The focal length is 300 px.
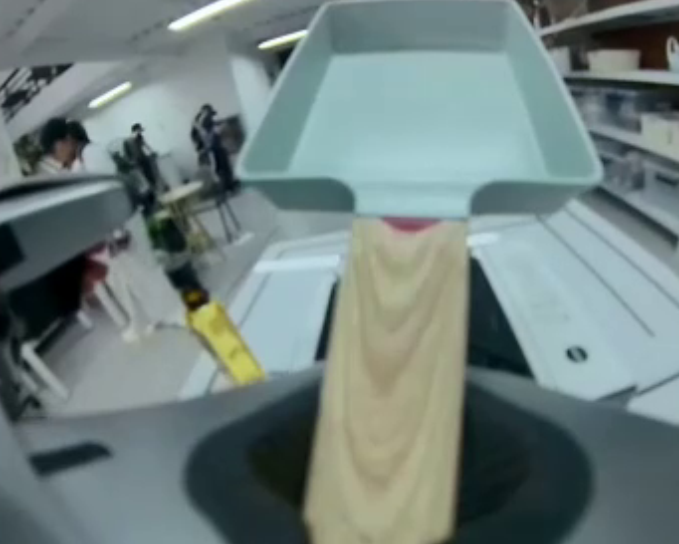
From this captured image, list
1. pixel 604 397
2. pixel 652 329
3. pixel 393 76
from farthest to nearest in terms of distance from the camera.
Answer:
1. pixel 652 329
2. pixel 604 397
3. pixel 393 76

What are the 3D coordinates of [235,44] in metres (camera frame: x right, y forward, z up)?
(-2.181, 4.727, 4.233)

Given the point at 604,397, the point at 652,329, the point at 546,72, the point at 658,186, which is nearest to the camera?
the point at 546,72

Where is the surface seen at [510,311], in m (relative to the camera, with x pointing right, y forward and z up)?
(0.185, 0.298, -0.050)

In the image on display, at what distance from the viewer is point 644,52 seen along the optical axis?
46.26 inches

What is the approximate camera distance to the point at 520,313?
0.956ft

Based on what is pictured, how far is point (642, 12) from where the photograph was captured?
30.45 inches

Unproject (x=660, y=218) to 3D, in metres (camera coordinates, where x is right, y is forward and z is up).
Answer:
(1.897, 1.163, 0.236)

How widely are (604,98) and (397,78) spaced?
2.516m

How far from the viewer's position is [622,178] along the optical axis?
142.7cm

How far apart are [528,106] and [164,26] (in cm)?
572.8

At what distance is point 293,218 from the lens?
3.355 meters

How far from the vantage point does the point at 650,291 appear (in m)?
0.308

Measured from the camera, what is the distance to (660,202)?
45.49 inches

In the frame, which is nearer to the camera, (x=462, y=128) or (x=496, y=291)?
(x=462, y=128)

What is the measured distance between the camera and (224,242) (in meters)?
3.273

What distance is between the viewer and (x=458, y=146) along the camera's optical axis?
0.408 ft

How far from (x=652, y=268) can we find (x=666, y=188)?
1.620 m

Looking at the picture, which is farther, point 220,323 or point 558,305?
point 220,323

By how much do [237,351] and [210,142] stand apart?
5.344 meters

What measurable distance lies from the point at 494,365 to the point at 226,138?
5.906m

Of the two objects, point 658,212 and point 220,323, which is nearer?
point 220,323

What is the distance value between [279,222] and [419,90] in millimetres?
3345
